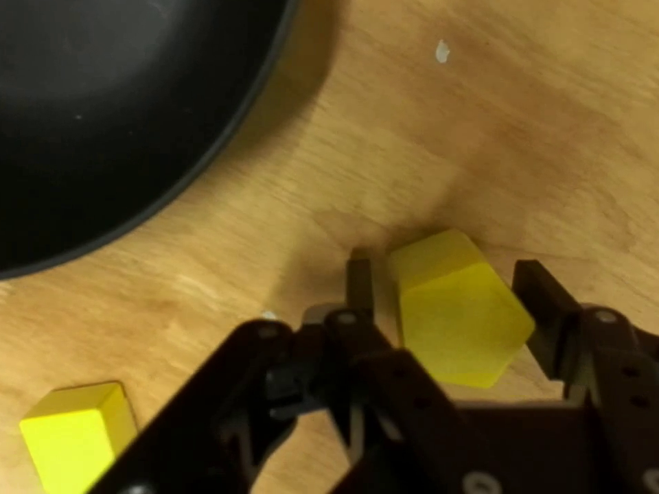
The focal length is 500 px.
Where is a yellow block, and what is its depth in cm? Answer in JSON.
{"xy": [460, 323], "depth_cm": 14.3}
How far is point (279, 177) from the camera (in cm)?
16.8
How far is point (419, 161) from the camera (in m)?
0.168
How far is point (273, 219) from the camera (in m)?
0.172
